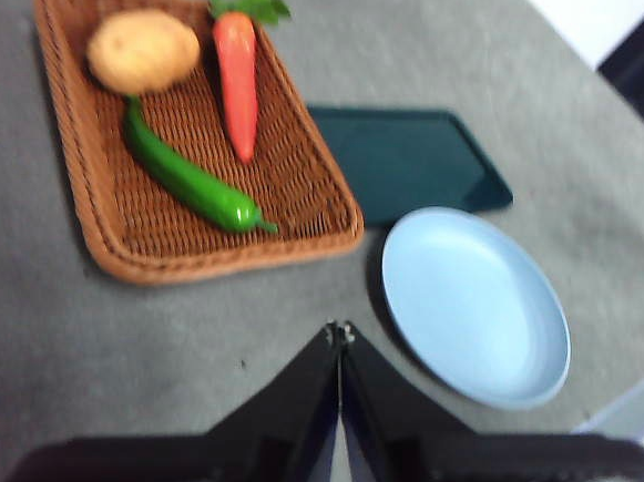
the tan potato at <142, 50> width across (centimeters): 9.0
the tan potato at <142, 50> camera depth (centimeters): 40.0
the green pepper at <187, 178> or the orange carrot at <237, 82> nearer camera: green pepper
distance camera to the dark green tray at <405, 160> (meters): 0.553
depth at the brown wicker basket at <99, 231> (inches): 11.3
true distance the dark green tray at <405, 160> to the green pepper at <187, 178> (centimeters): 26.2
